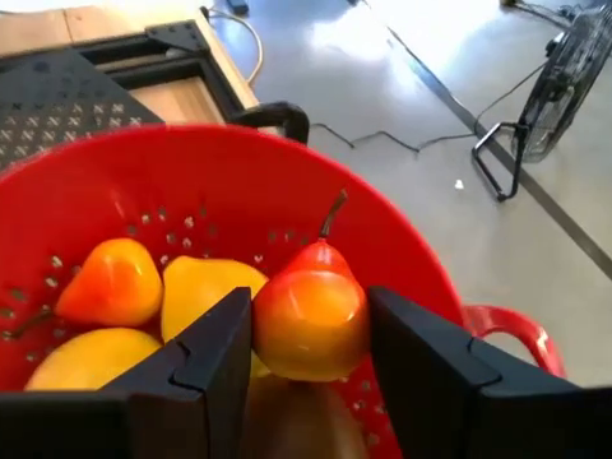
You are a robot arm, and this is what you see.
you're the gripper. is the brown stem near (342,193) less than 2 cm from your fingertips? No.
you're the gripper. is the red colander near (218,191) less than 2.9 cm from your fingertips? No.
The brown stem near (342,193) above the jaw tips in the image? Yes.
